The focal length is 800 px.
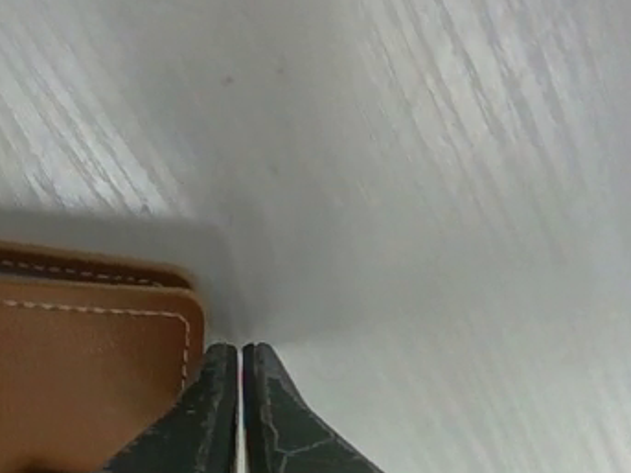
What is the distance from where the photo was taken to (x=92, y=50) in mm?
135

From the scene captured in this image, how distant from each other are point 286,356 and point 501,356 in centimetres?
4.2

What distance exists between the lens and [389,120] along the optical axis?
141 millimetres

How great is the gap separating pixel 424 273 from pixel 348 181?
0.023 metres

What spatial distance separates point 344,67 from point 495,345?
0.204ft

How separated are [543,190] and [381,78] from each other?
0.118ft

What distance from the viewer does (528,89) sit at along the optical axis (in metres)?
0.139

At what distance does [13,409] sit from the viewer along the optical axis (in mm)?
141

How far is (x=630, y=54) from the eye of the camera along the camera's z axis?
13.8cm

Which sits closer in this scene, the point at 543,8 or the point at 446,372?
the point at 543,8

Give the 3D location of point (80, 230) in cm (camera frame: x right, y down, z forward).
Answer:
(-4.5, -0.1, 14.7)

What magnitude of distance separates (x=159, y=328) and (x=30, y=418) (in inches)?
1.23

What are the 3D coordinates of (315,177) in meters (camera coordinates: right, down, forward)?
(0.000, -0.010, 0.145)

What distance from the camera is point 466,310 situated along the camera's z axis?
0.155 m

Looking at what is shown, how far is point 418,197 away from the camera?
14.6 cm

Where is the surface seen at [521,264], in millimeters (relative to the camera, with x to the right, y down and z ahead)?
(38, 5, 152)

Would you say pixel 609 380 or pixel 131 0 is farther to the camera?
pixel 609 380

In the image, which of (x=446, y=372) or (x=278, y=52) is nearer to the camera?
(x=278, y=52)

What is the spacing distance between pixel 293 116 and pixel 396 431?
0.228 feet

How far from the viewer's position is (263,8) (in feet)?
0.436

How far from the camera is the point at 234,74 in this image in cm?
13.7
